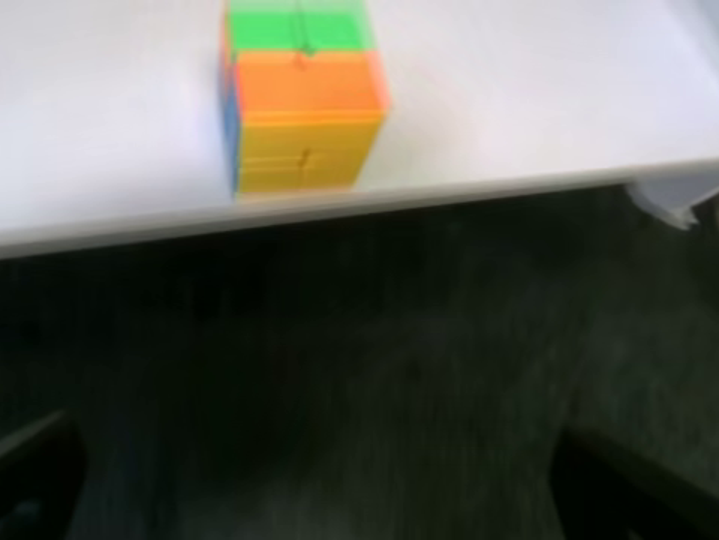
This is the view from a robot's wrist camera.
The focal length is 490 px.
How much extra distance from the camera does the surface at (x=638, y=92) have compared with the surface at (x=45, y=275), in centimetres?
~4.8 cm

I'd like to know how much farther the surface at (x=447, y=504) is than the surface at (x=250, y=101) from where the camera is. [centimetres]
~10.5 cm

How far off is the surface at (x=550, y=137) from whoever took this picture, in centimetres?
~26.3 cm

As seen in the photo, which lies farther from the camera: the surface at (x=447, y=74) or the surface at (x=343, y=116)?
the surface at (x=447, y=74)

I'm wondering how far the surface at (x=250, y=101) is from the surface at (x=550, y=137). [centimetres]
~17.0 cm

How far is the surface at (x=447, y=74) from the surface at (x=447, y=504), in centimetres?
~22.7 cm

